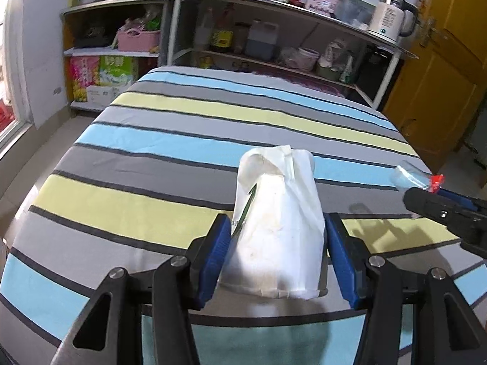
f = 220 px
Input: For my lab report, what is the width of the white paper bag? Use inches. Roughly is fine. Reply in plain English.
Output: Edge to edge, the white paper bag spans 2 inches.
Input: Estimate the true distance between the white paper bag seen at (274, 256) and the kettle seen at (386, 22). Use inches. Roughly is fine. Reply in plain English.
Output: The distance separating the white paper bag seen at (274, 256) and the kettle seen at (386, 22) is roughly 40 inches.
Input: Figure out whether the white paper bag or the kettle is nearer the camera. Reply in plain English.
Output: Between the kettle and the white paper bag, the one that comes first in depth is the white paper bag.
